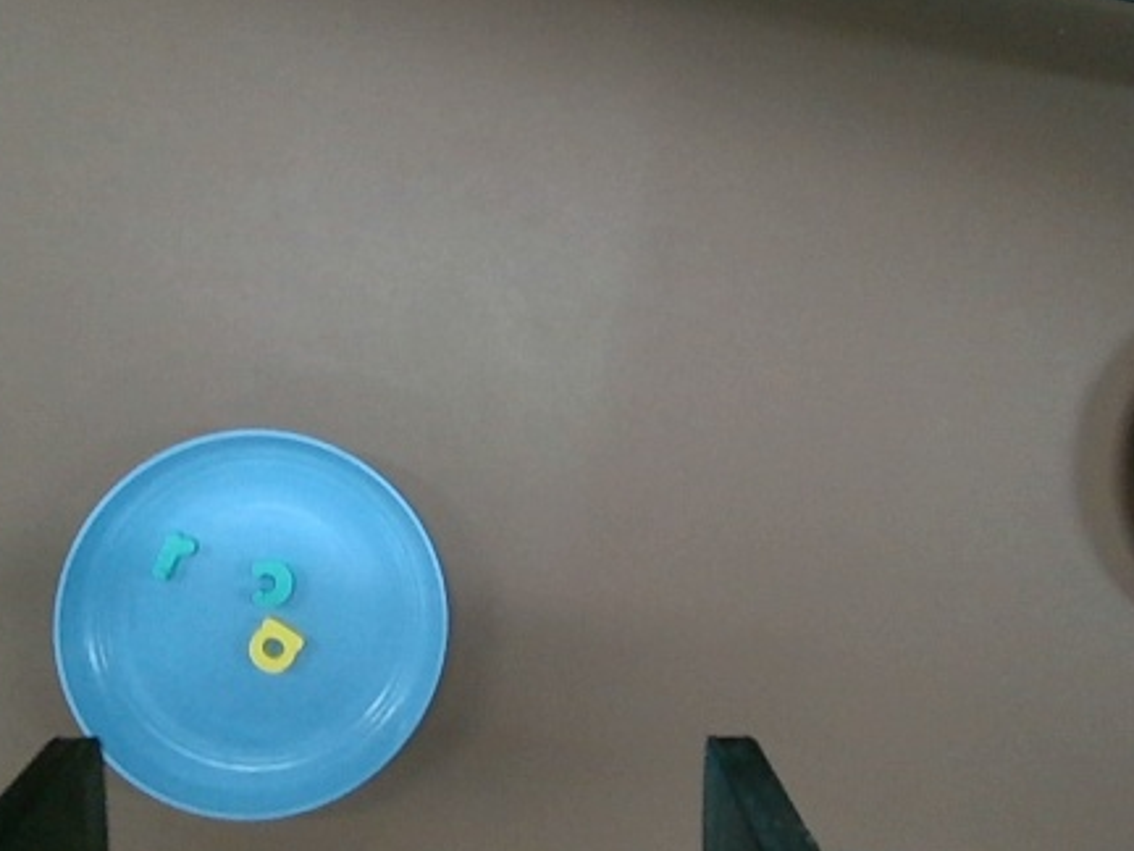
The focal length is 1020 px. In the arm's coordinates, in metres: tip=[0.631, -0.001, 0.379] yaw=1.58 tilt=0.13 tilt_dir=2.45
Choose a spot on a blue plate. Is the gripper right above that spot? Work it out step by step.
Blue plate: at (250, 597)
Spot straight below the gripper: (398, 498)
Error right in the picture ≈ -0.079 m
Error up in the picture ≈ -0.052 m
Picture right, in the arm's axes = (cos(yaw), sin(yaw)) = (cos(1.58), sin(1.58)) = (-0.009, 1.000)
Picture up, in the arm's axes = (-sin(yaw), cos(yaw)) = (-1.000, -0.009)
Move = error right × picture right + error up × picture up = -0.079 × (-0.009, 1.000) + (-0.052) × (-1.000, -0.009) = (0.053, -0.079) m
Goal = tip + move = (0.631, -0.001) + (0.053, -0.079) = (0.684, -0.080) m
Length of the move = √(0.053² + (-0.079)²) = 0.095 m
Lined up (within 0.02 m)? 0.095 ≥ 0.02, so no
